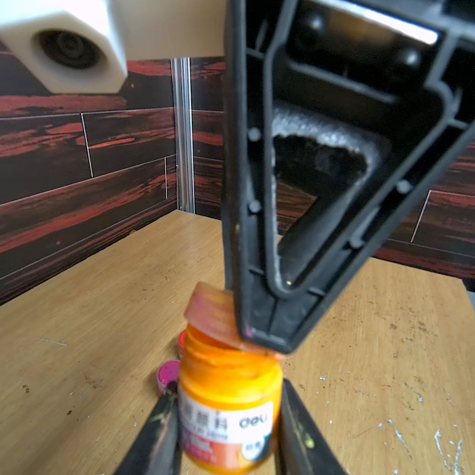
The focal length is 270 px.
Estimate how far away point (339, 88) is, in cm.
6.3
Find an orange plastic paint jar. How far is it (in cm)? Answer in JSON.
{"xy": [231, 381], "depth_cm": 6.9}
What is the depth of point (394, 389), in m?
0.32
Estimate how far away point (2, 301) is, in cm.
43.8
